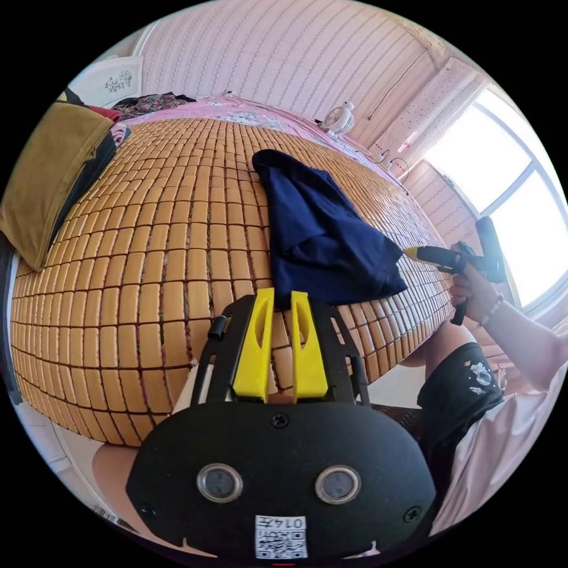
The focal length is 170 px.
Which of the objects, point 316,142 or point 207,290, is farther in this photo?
point 316,142

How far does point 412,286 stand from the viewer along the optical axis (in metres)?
0.317

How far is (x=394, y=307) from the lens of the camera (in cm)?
25.5

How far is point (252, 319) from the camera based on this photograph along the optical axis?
94 millimetres

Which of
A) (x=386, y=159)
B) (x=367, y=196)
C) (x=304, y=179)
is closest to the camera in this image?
(x=304, y=179)

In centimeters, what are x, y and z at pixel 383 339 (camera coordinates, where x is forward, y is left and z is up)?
(21.3, -14.0, -7.1)

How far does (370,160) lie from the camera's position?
0.890 meters

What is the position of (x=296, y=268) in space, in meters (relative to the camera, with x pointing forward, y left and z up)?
(0.202, -0.011, 0.027)

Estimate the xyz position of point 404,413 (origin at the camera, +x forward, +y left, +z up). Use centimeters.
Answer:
(28.6, -29.5, -30.9)

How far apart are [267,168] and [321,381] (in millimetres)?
328

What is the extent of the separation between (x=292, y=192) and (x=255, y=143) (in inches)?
11.09

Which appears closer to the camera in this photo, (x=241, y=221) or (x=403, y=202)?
(x=241, y=221)

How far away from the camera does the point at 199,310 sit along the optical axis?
0.459 feet

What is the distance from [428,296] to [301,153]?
1.814ft

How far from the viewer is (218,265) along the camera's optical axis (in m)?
0.168

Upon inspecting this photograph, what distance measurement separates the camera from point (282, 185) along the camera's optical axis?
0.803 ft

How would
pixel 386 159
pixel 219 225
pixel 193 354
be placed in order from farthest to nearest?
pixel 386 159, pixel 219 225, pixel 193 354

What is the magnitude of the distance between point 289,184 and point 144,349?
11.87 inches

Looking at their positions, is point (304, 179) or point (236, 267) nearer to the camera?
point (236, 267)

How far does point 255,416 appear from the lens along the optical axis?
0.047m

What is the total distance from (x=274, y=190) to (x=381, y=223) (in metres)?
0.330

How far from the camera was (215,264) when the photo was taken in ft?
0.546

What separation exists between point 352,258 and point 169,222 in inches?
9.54
